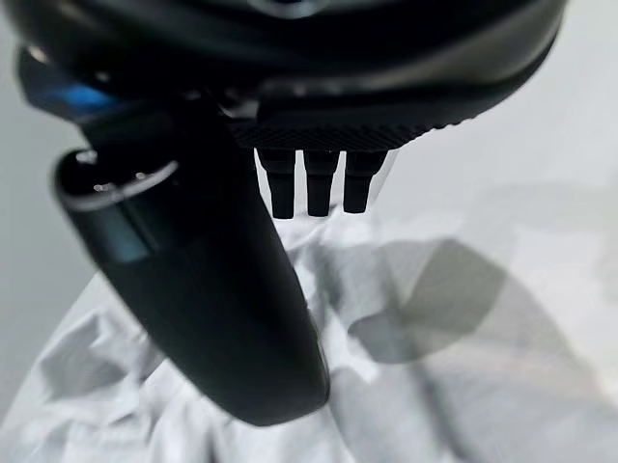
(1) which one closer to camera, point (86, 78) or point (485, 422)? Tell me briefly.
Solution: Going with point (86, 78).
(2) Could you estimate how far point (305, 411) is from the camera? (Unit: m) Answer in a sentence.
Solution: I'd estimate 0.076 metres.
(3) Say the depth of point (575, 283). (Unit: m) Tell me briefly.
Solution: Looks like 0.122 metres.
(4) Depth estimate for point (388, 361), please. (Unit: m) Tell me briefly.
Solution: About 0.130 metres from the camera.
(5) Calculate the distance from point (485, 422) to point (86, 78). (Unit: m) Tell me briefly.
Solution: approx 0.140 metres
